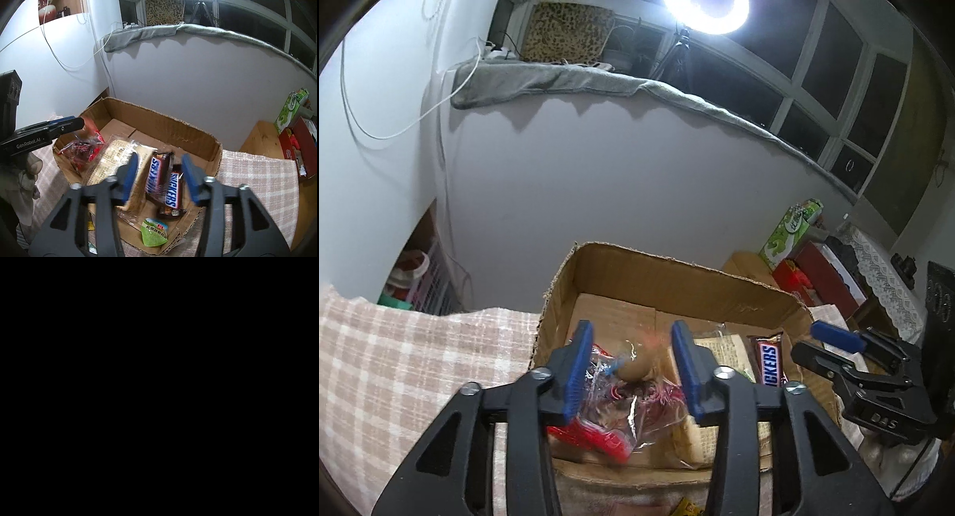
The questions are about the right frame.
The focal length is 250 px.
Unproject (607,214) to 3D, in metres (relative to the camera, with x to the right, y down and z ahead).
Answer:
(-0.066, -0.129, 0.633)

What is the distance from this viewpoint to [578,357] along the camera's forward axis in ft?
0.30

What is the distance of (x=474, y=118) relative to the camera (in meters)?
0.37

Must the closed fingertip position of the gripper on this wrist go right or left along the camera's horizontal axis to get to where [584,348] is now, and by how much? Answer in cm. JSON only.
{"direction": "left", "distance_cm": 2.0}

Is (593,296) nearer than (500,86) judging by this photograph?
Yes

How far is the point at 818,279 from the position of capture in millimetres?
677

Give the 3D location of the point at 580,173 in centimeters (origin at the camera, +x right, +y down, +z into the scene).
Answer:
(-12.1, -21.0, 53.4)

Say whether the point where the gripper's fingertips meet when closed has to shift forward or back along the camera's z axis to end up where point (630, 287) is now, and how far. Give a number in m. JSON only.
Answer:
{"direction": "forward", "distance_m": 0.097}

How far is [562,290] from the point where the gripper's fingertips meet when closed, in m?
0.08

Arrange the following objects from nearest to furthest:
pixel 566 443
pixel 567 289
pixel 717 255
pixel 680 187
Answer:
pixel 566 443, pixel 567 289, pixel 680 187, pixel 717 255

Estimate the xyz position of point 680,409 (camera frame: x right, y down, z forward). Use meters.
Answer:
(0.031, 0.094, 0.135)

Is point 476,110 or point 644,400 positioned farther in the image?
point 476,110

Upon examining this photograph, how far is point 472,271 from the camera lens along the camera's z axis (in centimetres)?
66.5

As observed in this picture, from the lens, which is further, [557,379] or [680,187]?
[680,187]

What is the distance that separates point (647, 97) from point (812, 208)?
690mm

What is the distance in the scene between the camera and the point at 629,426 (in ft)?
0.38

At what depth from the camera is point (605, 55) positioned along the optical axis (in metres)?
0.76

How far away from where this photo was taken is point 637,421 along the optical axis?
0.388 feet

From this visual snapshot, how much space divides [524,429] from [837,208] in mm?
1254

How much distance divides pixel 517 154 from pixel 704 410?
22.34 inches

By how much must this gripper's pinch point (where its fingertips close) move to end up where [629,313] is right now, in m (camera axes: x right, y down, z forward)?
(-0.002, 0.013, 0.100)

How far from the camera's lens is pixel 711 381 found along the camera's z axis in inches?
2.98

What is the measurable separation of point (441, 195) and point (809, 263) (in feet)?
3.81

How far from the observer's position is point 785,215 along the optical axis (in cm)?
77.3

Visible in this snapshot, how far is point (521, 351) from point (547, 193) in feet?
1.50

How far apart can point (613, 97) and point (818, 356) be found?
1.759 ft

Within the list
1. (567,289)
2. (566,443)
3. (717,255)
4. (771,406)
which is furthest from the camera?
(717,255)
